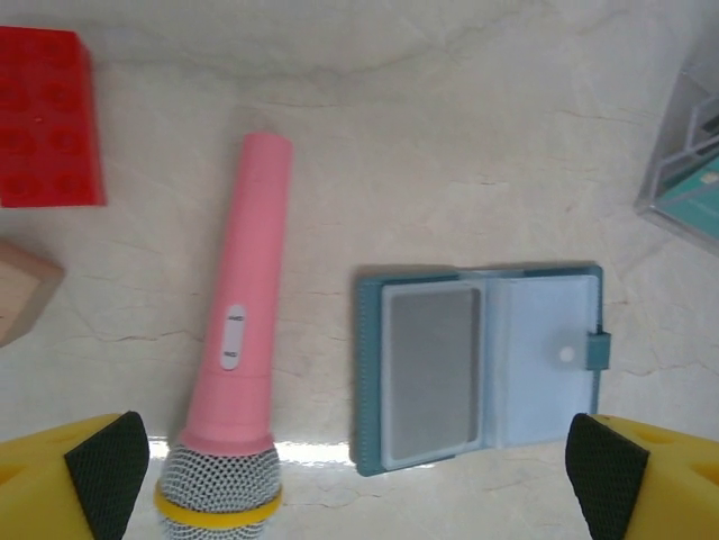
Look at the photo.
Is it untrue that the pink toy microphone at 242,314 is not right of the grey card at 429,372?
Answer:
no
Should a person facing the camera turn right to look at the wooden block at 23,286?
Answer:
yes
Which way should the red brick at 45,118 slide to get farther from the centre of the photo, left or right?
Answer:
left
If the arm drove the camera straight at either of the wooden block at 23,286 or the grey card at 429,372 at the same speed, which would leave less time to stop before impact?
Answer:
the wooden block
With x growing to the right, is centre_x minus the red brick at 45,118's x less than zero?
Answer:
no
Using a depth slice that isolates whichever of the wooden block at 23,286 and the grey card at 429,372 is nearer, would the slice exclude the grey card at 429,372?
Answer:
yes
